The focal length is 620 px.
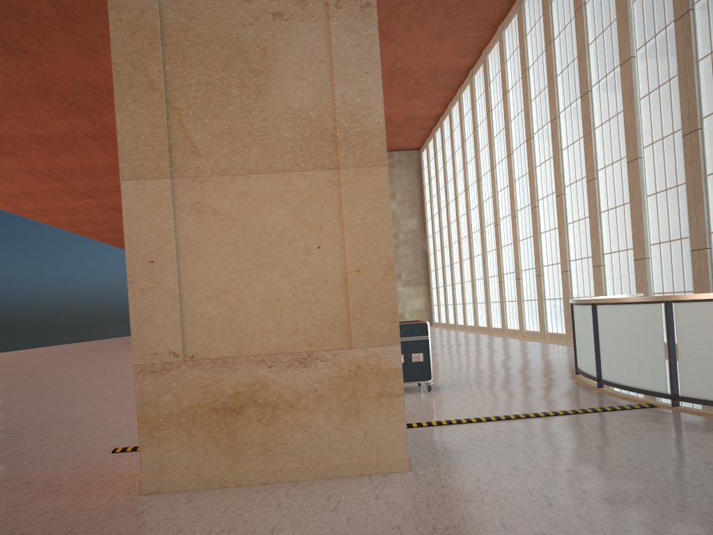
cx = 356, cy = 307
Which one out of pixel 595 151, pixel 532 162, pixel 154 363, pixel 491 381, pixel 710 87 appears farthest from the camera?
pixel 532 162

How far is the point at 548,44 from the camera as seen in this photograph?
28340mm

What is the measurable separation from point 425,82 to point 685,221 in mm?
27721

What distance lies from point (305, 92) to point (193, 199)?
1777 mm

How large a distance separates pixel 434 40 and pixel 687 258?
75.0ft

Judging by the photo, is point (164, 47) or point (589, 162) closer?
point (164, 47)

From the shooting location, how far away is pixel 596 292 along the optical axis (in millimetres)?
25285

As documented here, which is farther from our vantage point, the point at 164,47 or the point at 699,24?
the point at 699,24

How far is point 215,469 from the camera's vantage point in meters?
6.95

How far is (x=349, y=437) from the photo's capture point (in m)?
7.05

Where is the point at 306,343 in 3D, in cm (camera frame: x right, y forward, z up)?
(-58, 705, -41)

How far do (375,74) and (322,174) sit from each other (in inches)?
51.5

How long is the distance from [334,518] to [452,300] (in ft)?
153

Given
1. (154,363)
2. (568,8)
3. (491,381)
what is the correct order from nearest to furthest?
(154,363), (491,381), (568,8)

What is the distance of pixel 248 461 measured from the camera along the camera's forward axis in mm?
6972

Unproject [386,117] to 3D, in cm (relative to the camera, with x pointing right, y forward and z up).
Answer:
(247, 5031, 1555)

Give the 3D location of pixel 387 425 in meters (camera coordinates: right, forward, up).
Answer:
(0.36, 7.08, -1.36)

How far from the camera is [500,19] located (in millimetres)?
34180

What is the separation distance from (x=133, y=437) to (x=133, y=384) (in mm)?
9957

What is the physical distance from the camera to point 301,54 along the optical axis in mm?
7072

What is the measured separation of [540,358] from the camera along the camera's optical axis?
18.8m

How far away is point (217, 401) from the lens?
22.8 ft

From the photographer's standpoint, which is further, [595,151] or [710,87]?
[595,151]
